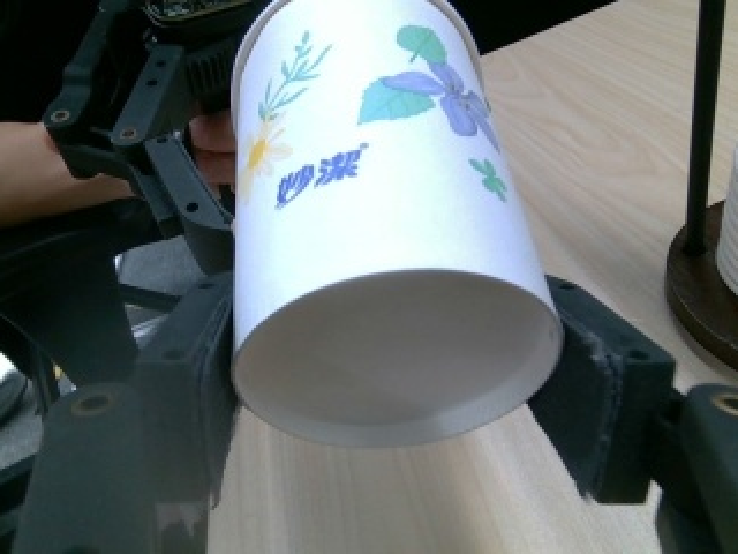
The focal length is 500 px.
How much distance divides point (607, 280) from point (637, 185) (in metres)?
0.072

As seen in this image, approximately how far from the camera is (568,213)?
271 mm

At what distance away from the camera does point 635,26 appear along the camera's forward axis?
1.324ft

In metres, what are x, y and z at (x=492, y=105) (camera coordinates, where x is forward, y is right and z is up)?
(0.382, 0.092, 0.129)

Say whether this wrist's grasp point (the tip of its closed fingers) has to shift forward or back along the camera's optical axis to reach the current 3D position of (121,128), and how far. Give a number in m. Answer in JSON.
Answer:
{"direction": "forward", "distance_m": 0.018}

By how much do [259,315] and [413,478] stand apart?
0.488 feet

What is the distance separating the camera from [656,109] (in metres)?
0.315

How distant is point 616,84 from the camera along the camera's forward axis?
351 mm

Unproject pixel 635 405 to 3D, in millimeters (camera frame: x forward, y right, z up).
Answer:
(70, 36, -17)

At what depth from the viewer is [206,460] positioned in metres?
0.065

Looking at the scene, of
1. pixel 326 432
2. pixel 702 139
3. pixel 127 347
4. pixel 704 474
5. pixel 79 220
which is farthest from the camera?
pixel 127 347

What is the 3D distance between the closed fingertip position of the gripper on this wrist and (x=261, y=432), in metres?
0.138

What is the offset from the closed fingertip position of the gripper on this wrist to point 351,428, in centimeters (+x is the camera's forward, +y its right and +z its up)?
(-2.8, -0.4, -1.9)

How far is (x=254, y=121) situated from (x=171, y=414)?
0.157ft

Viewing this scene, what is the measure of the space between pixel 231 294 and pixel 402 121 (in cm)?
3.7

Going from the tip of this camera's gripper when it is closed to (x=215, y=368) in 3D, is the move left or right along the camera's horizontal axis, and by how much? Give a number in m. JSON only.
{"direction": "left", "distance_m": 0.022}

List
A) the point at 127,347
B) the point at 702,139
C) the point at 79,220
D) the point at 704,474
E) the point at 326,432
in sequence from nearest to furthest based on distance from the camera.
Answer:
1. the point at 704,474
2. the point at 326,432
3. the point at 702,139
4. the point at 79,220
5. the point at 127,347

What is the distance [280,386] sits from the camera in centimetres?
7.3

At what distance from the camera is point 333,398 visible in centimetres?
7.7

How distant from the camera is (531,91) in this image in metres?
0.379

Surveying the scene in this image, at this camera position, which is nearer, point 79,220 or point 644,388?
point 644,388

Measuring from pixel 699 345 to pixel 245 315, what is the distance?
19.2cm

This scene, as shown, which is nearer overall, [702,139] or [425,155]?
[425,155]

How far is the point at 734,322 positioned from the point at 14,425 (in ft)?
4.560

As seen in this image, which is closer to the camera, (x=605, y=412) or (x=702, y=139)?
(x=605, y=412)

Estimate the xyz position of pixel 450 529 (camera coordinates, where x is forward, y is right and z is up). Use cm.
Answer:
(17.2, 2.8, -8.6)

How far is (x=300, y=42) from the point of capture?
0.270ft
